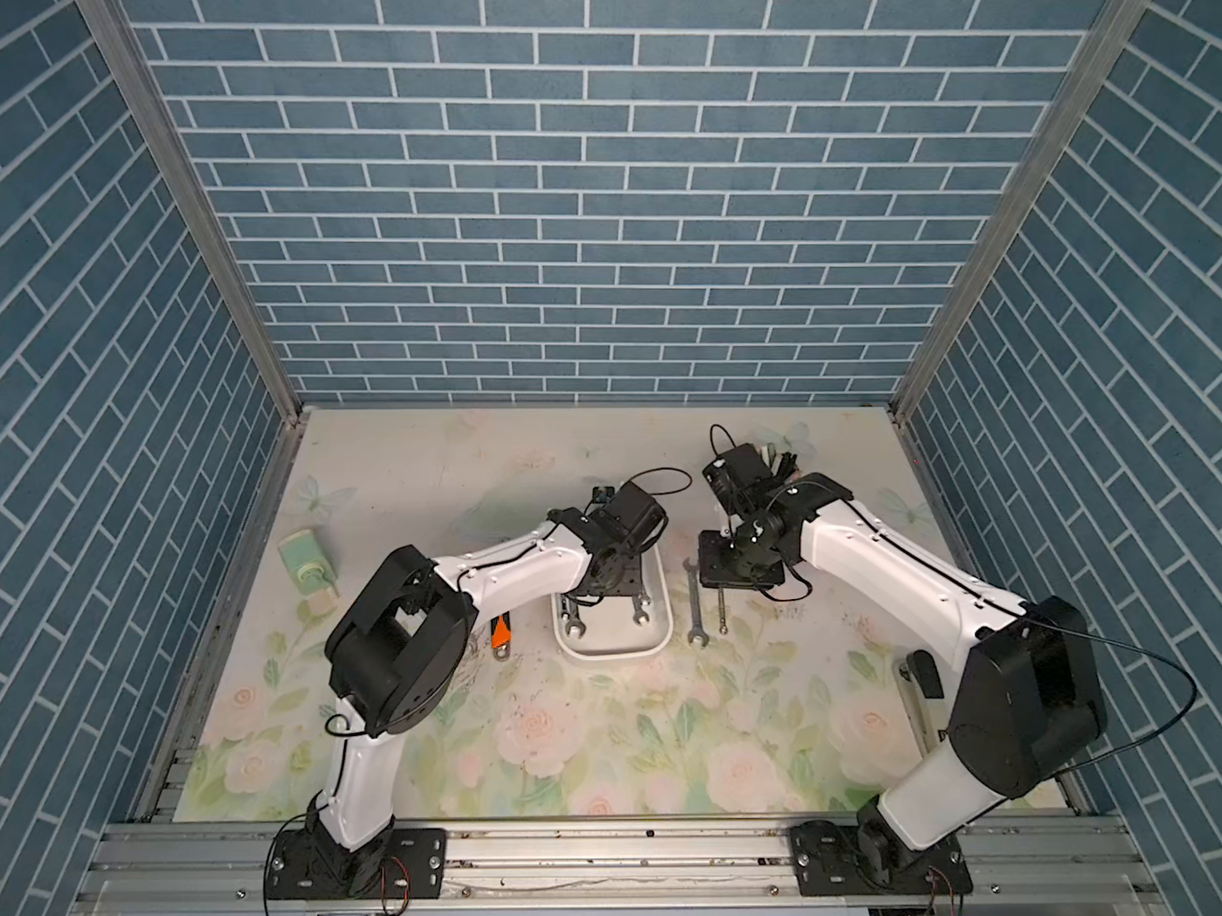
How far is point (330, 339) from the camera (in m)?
1.151
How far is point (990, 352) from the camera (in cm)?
102.9
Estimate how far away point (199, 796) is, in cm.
80.2
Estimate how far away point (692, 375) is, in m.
1.215
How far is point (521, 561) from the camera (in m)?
0.596
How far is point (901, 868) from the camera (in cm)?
65.5
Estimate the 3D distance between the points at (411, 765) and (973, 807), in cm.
62.3
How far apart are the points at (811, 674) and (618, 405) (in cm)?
60.5
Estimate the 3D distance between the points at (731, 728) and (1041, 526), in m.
0.529
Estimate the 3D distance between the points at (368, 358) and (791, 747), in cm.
93.6
